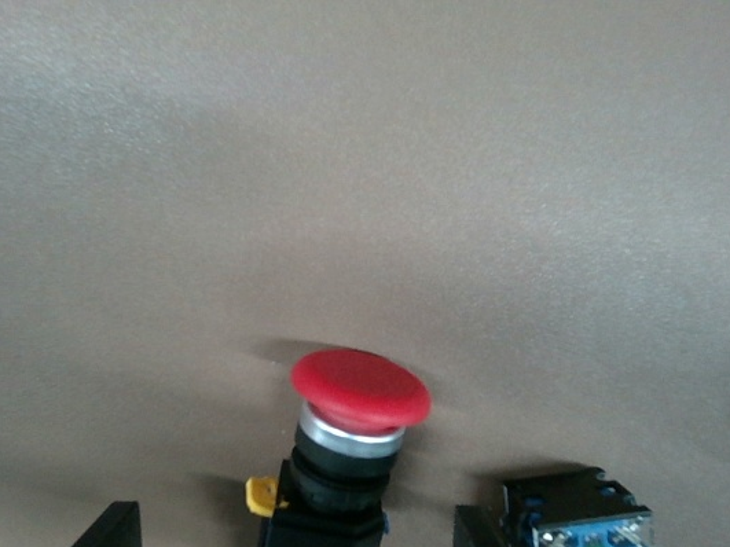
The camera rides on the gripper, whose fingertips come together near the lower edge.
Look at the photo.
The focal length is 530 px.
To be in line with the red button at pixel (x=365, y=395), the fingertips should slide 0.7 in right.
